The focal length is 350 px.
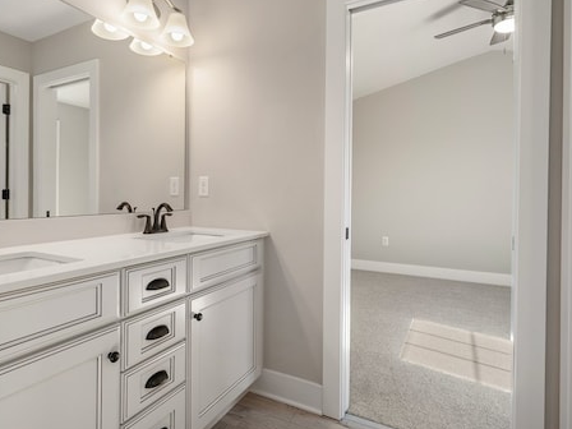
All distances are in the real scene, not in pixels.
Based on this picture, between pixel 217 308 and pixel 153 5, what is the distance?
160 centimetres

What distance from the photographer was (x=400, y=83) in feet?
15.7

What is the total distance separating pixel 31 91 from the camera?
1322mm

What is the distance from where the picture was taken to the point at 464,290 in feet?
13.8

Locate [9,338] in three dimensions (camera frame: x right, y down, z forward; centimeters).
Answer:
(-66, 30, 80)

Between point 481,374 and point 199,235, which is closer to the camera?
point 199,235

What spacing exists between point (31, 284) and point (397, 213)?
4.66m

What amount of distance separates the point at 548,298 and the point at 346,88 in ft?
3.93

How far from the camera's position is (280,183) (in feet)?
6.22

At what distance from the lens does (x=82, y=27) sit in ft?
4.88

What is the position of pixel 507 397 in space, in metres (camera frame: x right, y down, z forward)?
(1.18, 0.98, 2.06)

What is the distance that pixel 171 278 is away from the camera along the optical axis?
1293 millimetres

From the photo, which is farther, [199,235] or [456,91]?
[456,91]

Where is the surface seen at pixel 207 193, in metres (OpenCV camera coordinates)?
(-0.49, -0.13, 2.10)

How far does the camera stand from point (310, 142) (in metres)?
1.80

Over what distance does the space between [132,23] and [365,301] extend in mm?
3171

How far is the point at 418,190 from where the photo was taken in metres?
4.82

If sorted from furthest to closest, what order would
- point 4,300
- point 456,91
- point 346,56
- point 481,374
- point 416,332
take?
point 456,91 > point 416,332 > point 481,374 > point 346,56 > point 4,300

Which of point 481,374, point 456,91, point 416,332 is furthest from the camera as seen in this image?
point 456,91

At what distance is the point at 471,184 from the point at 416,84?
1.47 metres

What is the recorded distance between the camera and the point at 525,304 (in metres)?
1.46

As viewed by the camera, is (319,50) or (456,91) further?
(456,91)

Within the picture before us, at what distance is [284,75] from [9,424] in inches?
69.1
